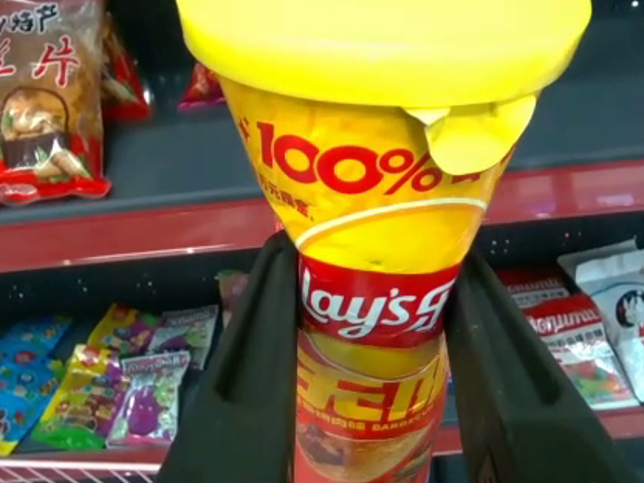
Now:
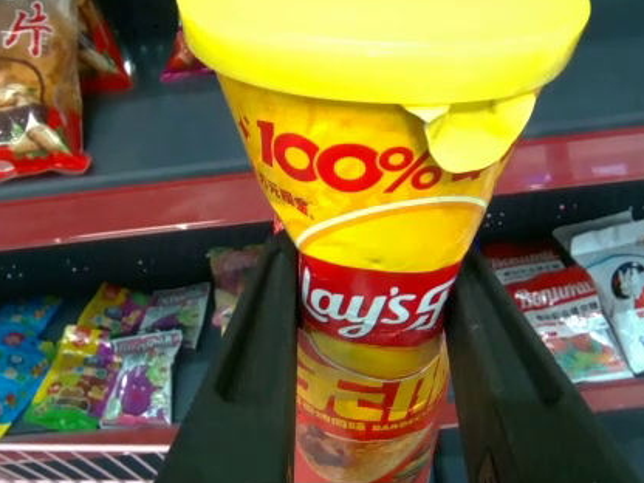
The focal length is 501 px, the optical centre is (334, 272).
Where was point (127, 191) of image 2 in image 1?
[144, 214]
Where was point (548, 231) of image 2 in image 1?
[553, 259]
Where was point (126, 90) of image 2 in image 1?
[145, 118]
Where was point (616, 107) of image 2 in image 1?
[616, 141]
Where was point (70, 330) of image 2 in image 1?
[79, 349]
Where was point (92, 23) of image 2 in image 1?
[114, 55]
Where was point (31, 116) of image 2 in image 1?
[56, 143]
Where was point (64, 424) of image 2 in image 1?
[70, 443]
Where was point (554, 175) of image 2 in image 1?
[559, 205]
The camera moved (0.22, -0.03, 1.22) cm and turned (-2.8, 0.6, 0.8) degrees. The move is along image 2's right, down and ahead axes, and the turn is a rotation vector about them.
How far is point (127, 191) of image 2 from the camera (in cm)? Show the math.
Same point in image 1: (144, 214)
Lens distortion: small
Corrected for the turn = (144, 214) rotated by (2.8, -0.6, -0.8) degrees = (136, 191)
Disparity in x = 136 - 127 = 9 px, too small to triangulate
Depth ≈ 39.6 cm
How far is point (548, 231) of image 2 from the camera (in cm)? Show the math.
Same point in image 1: (553, 259)
Lens distortion: small
Corrected for the turn = (553, 259) rotated by (2.8, -0.6, -0.8) degrees = (547, 232)
Disparity in x = 547 - 548 = -1 px, too small to triangulate
Depth ≈ 87.7 cm
